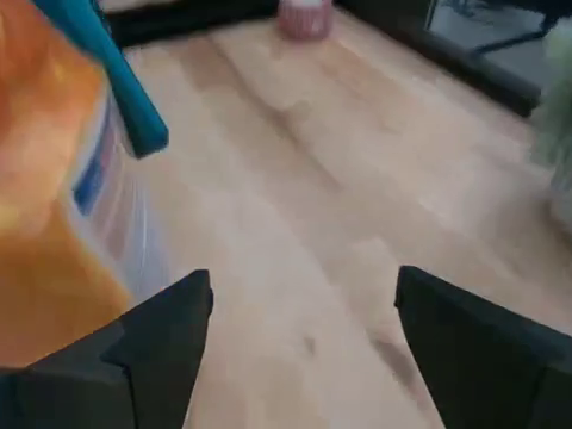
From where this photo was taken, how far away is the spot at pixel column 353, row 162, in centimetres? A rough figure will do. 29 centimetres
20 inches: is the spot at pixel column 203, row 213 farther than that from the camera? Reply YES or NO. NO
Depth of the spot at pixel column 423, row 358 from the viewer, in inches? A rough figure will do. 4 inches
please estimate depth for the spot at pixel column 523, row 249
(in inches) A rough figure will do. 9 inches
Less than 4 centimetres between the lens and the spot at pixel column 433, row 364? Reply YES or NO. NO
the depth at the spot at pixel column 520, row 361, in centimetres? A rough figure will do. 6 centimetres
